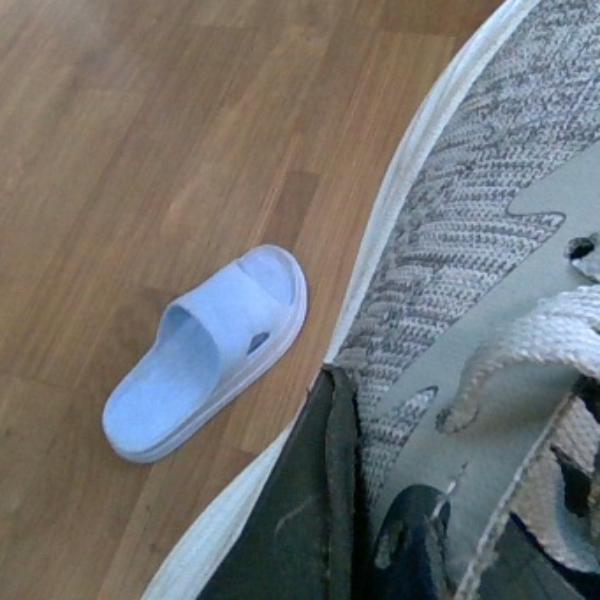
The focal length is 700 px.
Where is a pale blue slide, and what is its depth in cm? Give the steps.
Location: (204, 352)
Edge pixels: (105, 435), (300, 267)
Size in pixels = sqrt((300 - 105)**2 + (435 - 267)**2) = 257 px
Real size ~ 22.6 cm
Distance = focal length * real size / size in pixels = 700 * 22.6 / 257 = 61.6 cm
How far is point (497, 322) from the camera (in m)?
0.080
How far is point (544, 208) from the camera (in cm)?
9.0
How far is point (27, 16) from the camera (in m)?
1.026
